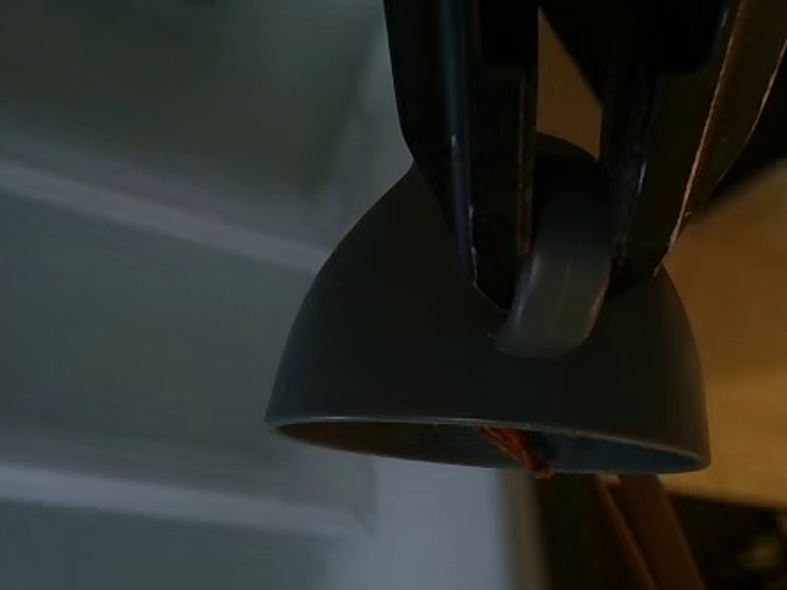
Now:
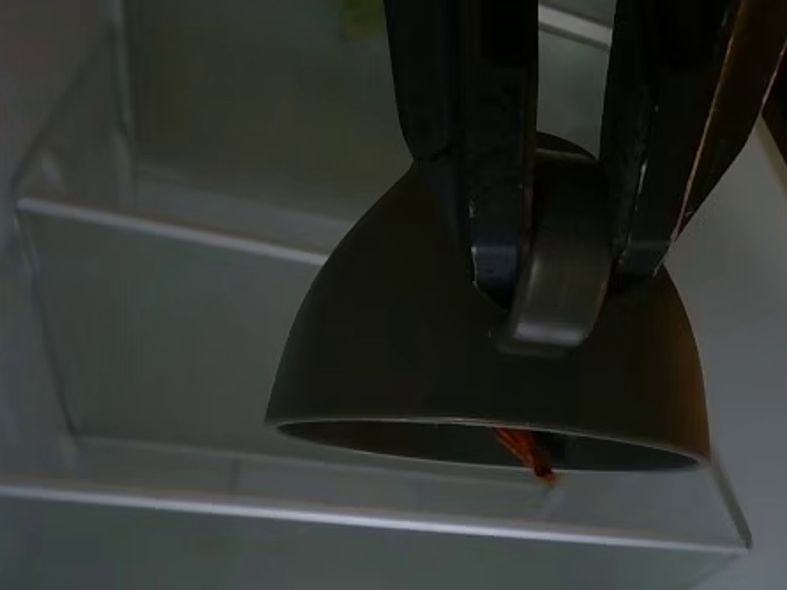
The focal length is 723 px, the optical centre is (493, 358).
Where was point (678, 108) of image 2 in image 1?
on the gripper
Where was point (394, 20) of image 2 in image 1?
on the gripper
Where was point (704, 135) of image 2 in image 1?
on the gripper
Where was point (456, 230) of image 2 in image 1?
on the gripper
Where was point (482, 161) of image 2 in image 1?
on the gripper
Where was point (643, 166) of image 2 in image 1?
on the gripper
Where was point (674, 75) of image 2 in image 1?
on the gripper
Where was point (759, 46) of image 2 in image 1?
on the gripper
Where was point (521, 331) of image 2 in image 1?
moved
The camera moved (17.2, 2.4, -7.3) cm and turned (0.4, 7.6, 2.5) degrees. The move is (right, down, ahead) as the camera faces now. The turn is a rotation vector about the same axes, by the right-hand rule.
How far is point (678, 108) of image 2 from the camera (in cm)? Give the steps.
In image 1: it moves with the camera, so can't triangulate
Depth ~ 7.0 cm
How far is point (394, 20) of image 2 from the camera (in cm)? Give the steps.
In image 1: it moves with the camera, so can't triangulate
Depth ~ 6.8 cm
